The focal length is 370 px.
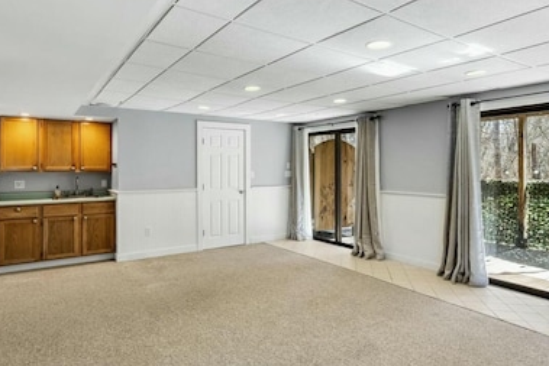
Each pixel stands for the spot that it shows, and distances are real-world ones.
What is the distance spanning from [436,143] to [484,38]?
2.60 metres

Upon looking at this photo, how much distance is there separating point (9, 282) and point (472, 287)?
5.59 meters

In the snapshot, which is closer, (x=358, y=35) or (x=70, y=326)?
(x=358, y=35)

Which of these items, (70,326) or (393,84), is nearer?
(70,326)

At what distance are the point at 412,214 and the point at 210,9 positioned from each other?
4.33 meters

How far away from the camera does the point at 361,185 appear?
5.96 meters

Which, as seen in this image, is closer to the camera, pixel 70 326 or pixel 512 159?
pixel 70 326

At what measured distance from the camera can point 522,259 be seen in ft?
14.5

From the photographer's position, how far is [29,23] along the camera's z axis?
77.3 inches

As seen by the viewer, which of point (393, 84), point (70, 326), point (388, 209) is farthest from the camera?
point (388, 209)

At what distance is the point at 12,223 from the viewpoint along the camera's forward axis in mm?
4939

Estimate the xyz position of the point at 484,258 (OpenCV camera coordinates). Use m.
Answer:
(2.51, 0.89, 4.51)

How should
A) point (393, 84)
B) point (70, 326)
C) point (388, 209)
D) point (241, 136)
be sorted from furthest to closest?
point (241, 136) > point (388, 209) > point (393, 84) > point (70, 326)

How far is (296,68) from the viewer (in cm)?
330

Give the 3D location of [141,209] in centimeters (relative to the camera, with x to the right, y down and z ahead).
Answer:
(-206, 39, 576)

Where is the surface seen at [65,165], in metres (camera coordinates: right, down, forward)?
(-3.13, -0.27, 5.55)

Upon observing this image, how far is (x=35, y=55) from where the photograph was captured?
2.50 metres

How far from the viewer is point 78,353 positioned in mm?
2853

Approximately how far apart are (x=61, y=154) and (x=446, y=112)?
5482mm

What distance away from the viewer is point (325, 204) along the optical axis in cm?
737

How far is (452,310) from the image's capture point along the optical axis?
374 cm

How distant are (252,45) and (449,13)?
4.25ft

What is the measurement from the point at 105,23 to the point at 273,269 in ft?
12.9
